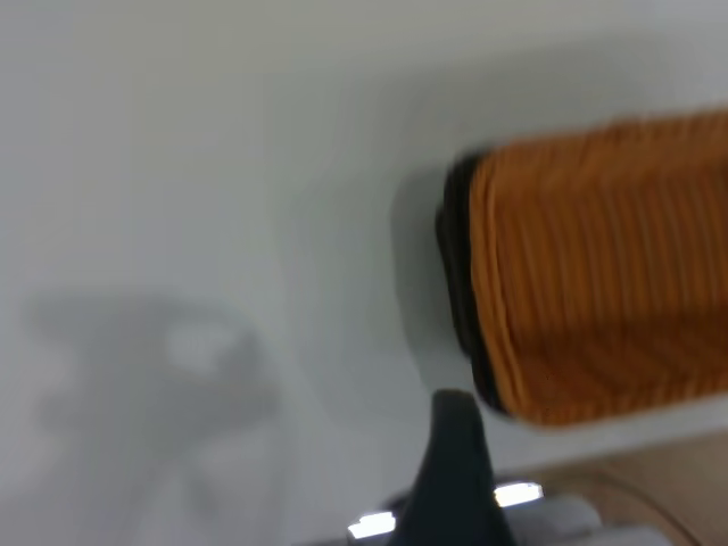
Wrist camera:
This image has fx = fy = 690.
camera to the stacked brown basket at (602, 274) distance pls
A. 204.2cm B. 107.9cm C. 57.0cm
C
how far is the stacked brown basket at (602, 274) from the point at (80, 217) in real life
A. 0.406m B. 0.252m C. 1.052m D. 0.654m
A
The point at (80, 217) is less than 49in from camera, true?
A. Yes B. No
A
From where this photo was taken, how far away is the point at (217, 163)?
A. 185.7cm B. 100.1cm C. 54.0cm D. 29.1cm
C
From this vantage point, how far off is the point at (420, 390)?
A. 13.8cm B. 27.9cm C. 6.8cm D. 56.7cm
D
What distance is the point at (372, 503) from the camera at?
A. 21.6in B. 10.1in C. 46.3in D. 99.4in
A
